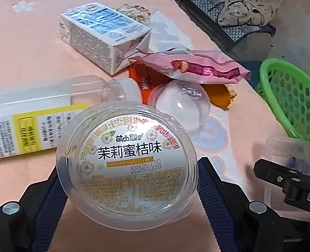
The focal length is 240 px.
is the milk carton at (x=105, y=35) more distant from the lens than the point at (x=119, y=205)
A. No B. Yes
B
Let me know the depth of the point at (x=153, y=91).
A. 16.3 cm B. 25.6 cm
B
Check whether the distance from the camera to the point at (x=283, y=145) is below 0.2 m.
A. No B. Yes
A
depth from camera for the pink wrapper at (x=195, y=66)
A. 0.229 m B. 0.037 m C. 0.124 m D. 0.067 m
A
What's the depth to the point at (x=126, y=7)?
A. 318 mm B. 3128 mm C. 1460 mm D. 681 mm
A
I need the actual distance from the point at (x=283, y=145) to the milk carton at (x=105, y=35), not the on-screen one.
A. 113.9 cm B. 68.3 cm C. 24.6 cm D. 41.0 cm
C
